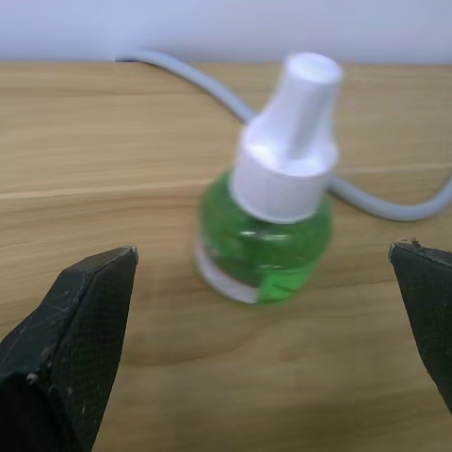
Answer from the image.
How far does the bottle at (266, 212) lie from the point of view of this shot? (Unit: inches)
About 4.1 in.

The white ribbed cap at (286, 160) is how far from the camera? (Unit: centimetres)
About 9.1 cm.

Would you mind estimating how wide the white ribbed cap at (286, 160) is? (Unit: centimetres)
About 2.4 cm.

